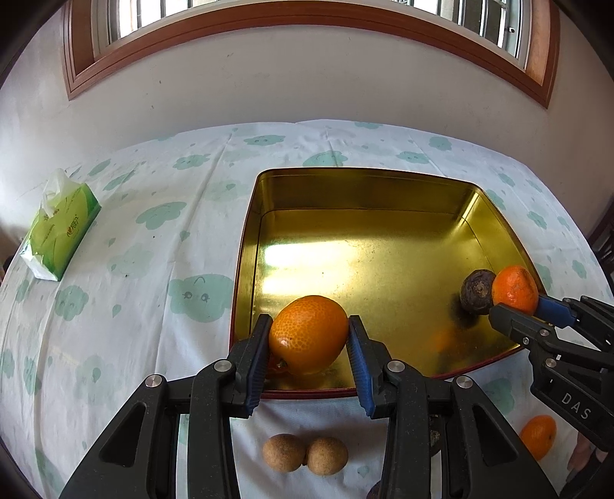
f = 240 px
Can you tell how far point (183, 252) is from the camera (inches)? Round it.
8 inches
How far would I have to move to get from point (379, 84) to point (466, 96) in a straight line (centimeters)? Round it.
26 centimeters
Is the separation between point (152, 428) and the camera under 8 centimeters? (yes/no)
yes
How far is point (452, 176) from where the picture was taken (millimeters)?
307 millimeters
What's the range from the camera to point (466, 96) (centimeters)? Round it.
42 centimeters
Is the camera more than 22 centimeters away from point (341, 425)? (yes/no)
no
